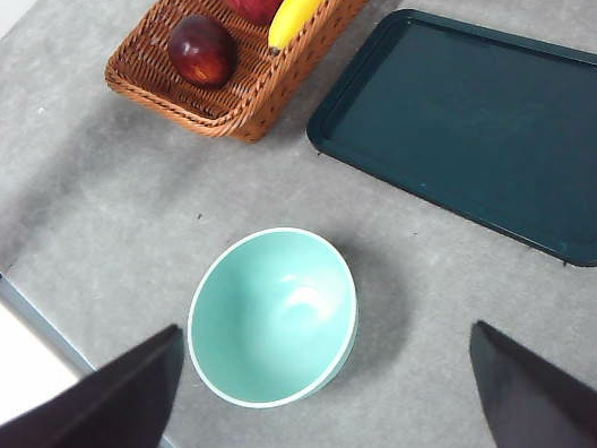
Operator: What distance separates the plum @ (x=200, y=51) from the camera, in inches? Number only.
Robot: 19.0
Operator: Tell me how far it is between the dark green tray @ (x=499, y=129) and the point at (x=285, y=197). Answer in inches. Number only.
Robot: 7.2
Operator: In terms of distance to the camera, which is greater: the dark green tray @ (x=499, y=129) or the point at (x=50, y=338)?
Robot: point at (x=50, y=338)
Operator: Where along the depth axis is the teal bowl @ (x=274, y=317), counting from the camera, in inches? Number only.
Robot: 15.3
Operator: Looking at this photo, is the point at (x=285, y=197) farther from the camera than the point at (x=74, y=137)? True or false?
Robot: False.
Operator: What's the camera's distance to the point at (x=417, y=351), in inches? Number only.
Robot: 13.6
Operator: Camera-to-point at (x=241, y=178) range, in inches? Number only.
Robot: 18.4
